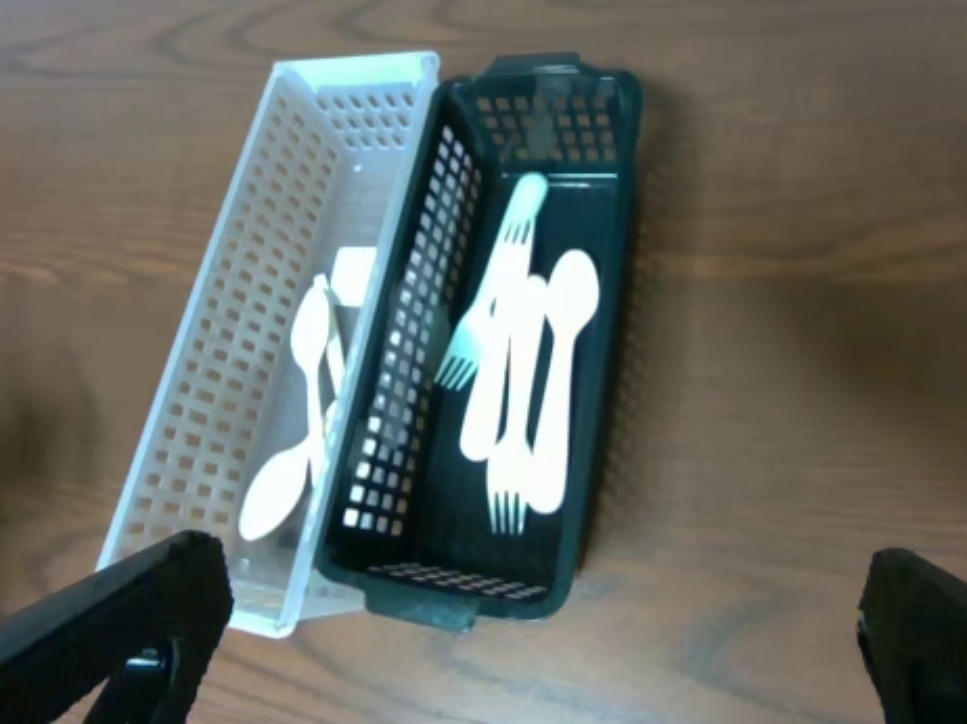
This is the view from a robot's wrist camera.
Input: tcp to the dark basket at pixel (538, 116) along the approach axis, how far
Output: 36.5cm
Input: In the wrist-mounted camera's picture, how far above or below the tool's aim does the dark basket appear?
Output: 2.6cm up
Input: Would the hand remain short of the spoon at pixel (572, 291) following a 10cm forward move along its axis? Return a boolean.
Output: true
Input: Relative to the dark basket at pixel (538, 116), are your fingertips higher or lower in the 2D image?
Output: lower
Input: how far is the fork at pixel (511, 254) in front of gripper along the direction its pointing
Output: 34.5cm
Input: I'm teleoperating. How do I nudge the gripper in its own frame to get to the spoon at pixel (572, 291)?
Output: 1.8cm right, then 7.2cm down, then 31.9cm forward
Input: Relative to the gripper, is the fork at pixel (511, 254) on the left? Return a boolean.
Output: true
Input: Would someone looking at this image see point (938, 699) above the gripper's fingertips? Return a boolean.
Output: false
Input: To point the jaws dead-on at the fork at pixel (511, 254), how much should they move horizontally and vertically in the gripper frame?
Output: 2.0cm left, then 5.6cm down
